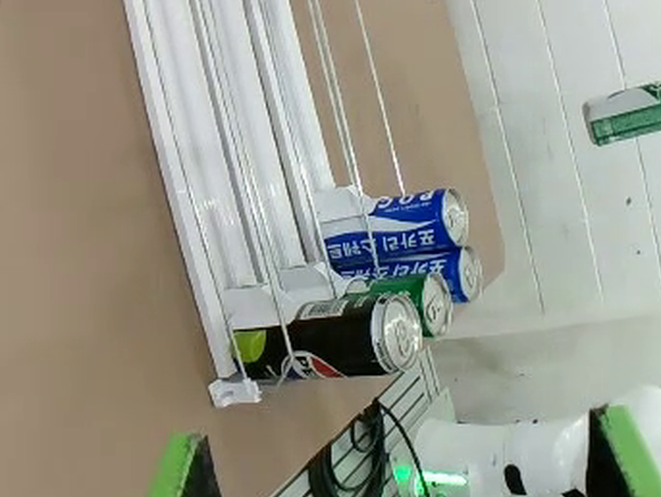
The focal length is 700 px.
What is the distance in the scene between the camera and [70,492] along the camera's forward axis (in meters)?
0.397

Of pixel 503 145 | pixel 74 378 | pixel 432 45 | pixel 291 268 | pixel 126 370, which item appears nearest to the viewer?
pixel 74 378

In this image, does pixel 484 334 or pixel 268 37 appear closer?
pixel 268 37

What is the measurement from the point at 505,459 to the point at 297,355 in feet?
1.965

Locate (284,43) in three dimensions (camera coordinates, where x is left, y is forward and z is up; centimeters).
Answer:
(4.7, 64.2, 19.3)

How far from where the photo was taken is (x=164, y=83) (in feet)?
1.654

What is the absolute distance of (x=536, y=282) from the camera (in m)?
2.076

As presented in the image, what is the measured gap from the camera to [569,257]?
2.006 metres

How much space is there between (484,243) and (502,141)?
1091 mm

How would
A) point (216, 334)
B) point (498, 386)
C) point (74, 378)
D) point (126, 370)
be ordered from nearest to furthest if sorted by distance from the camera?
point (74, 378) < point (126, 370) < point (216, 334) < point (498, 386)

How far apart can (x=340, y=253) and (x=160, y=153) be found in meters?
0.205

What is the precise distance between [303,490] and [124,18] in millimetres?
587

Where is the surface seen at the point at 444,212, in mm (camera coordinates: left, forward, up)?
(-94, 573, 29)

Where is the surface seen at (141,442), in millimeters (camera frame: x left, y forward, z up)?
(130, 453, -131)

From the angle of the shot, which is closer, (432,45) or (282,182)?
(282,182)

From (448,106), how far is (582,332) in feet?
4.217

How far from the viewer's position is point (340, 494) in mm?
874

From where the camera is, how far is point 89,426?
419 millimetres

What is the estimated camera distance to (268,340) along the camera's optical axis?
0.498 metres

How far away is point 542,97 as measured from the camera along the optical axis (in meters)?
1.952

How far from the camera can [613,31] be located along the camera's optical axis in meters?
1.803

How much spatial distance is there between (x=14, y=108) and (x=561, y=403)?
79.99 inches

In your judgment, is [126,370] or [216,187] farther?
[216,187]
